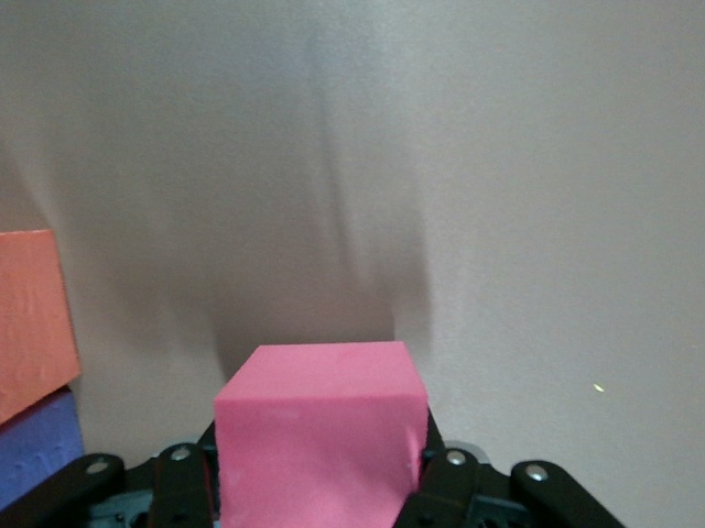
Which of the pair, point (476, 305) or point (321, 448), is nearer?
point (321, 448)

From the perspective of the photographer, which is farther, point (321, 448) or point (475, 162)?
point (475, 162)

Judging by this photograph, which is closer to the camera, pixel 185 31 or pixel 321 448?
pixel 321 448

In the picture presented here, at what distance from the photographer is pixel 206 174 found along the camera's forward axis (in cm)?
17.2

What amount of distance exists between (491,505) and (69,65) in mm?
209

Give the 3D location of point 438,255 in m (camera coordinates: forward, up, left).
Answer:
(0.179, 0.005, -0.035)

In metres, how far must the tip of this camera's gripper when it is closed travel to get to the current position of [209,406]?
0.056

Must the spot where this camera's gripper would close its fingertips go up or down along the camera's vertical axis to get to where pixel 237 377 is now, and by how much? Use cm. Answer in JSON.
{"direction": "up", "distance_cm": 2.9}

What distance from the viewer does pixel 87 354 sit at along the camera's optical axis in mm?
179

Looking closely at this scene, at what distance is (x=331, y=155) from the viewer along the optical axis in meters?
0.173

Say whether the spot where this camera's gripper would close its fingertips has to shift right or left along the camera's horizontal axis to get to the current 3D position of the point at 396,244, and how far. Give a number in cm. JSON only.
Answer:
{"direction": "right", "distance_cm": 2.7}

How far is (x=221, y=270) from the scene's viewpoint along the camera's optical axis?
0.177 meters

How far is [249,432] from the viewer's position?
0.114 meters

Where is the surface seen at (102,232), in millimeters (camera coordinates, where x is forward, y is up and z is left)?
(174, 15, 104)

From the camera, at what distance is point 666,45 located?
17.2 centimetres

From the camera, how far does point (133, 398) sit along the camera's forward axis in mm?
182

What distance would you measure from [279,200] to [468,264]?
3.28 inches

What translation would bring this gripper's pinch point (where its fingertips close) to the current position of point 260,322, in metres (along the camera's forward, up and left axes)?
(0.016, 0.039, 0.030)

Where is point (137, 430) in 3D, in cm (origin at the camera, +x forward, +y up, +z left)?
(18.4, -7.1, 9.5)

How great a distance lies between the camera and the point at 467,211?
17.8 cm

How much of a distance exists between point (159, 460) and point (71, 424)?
9.5cm

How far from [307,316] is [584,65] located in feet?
0.502

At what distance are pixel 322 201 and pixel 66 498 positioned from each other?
0.405ft

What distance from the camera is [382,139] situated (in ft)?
0.567

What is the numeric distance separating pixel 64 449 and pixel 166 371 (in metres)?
0.048
